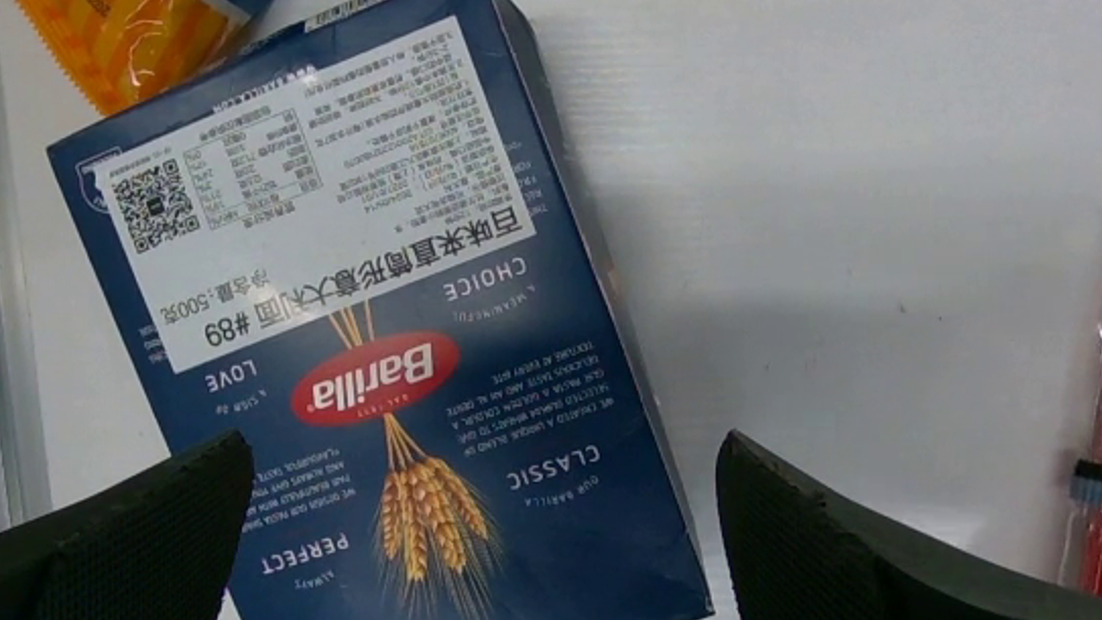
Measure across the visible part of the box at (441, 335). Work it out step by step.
Real size ≈ 13.7 cm
Edge pixels: (164, 430), (609, 279)
Size in the image = sqrt((609 - 164)^2 + (430 - 279)^2) = 470 px
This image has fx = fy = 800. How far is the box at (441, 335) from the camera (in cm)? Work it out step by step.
Depth = focal length * real size / size in the image = 800 * 13.7 / 470 = 23.3 cm
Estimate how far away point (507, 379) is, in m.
0.224
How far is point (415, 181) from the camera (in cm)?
22.1
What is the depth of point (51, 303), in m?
0.318
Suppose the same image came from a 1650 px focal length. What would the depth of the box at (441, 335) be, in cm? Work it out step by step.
Depth = focal length * real size / size in the image = 1650 * 13.7 / 470 = 48.1 cm
